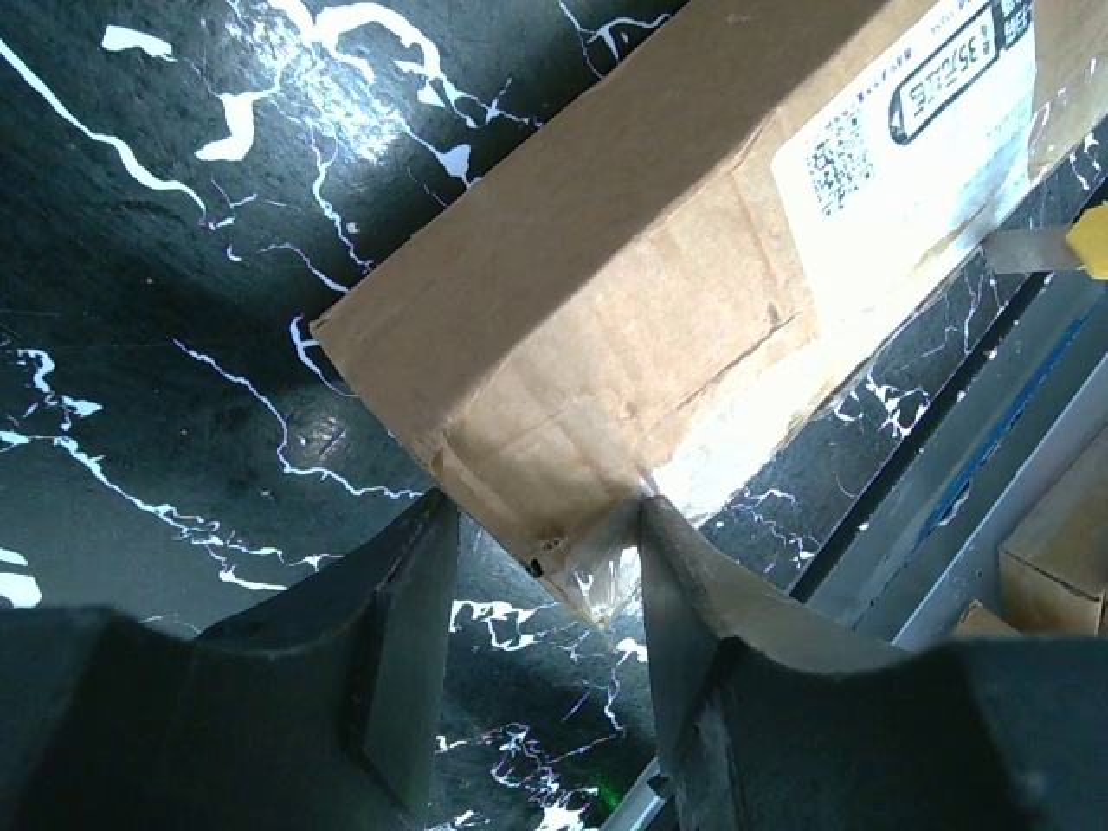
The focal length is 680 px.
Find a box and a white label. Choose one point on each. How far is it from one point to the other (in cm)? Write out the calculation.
Box: pixel (625, 319), depth ≈ 12.1 cm
White label: pixel (909, 165), depth ≈ 14.1 cm
Gap across the image ≈ 7.2 cm
Depth gap = 14.1 - 12.1 = 2.0 cm
Total distance = √(gap across the image² + depth gap²) = √(7.2² + 2.0²) = 7.5 cm
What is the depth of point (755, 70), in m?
0.128
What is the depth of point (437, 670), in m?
0.121
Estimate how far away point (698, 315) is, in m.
0.129
